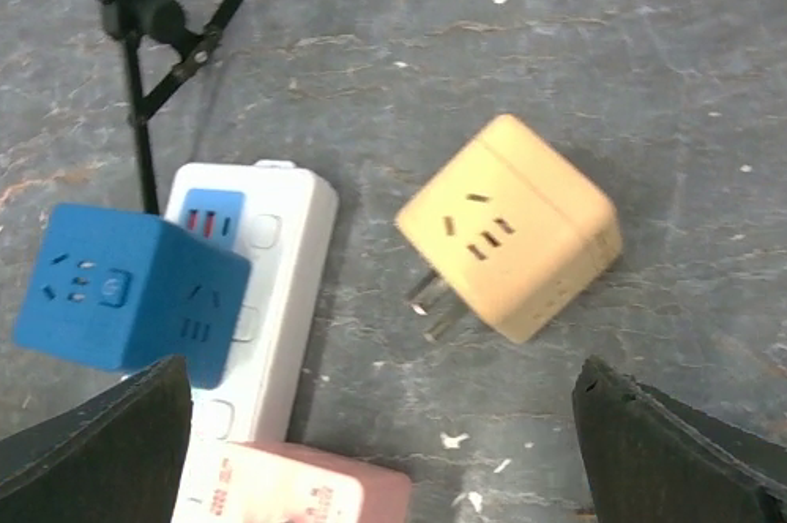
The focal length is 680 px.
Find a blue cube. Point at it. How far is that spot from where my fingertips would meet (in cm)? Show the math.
Where the fingertips would meet: at (382, 369), depth ≈ 15.0 cm
Blue cube: at (134, 290), depth ≈ 24.3 cm
Ahead = object depth - fingertip depth = 24.3 - 15.0 = 9.3 cm
Right of the fingertips ≈ -8.9 cm
Down from the fingertips ≈ -1.7 cm
Straight-line distance = √(ahead² + right² + down²) = √(9.3² + (-8.9)² + (-1.7)²) = 13.0 cm
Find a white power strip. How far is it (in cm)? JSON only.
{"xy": [242, 411], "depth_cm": 28.3}
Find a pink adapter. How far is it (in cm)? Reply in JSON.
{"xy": [306, 511], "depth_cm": 23.0}
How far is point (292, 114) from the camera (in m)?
0.347
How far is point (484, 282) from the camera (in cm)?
22.8
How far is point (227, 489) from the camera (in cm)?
24.2
